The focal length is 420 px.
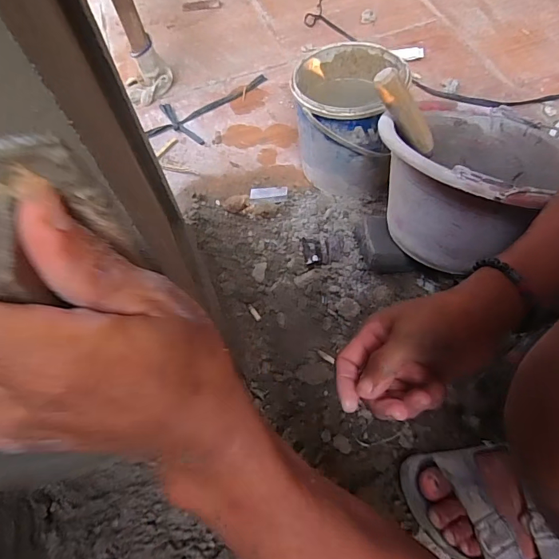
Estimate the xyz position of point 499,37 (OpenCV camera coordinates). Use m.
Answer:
(0.492, -0.542, 0.890)

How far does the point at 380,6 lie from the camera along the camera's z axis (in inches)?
37.97

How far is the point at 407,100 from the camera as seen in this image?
0.49 metres

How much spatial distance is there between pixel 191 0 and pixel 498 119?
861 mm

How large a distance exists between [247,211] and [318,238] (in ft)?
0.51

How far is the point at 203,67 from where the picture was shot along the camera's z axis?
3.056 feet

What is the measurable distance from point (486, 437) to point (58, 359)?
1.624 feet

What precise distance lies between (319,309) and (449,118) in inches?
13.09

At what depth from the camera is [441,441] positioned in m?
0.49

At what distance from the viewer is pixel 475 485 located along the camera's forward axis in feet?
1.44

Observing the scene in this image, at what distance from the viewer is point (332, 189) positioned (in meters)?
0.73

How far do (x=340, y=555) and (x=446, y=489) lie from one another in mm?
303

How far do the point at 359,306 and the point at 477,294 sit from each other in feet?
0.88

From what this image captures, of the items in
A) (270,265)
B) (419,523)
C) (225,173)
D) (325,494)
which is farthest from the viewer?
(225,173)

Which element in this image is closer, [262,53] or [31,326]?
[31,326]

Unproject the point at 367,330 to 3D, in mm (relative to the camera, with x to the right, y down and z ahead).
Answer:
(72, 40, 352)

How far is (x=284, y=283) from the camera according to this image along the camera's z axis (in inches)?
24.89

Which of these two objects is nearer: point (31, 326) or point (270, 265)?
point (31, 326)

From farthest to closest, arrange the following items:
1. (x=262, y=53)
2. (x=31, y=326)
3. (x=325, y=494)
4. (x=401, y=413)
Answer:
(x=262, y=53), (x=401, y=413), (x=325, y=494), (x=31, y=326)

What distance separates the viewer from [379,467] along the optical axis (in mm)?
484

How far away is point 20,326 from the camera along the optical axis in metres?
0.12

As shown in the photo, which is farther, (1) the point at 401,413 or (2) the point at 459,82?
(2) the point at 459,82

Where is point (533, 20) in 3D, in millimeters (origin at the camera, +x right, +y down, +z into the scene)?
(582, -594, 906)
